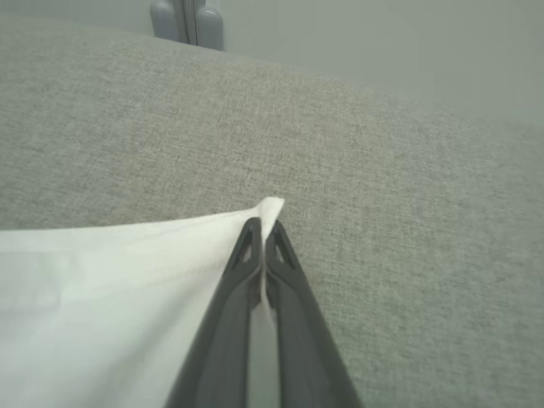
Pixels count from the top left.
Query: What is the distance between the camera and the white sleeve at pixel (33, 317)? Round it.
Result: roughly 0.08m
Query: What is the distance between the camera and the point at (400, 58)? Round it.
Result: roughly 0.41m
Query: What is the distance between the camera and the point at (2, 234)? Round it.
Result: roughly 0.09m
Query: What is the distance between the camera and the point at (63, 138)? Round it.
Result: roughly 0.11m
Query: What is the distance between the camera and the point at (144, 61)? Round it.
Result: roughly 0.15m
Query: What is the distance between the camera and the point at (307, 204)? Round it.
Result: roughly 0.12m
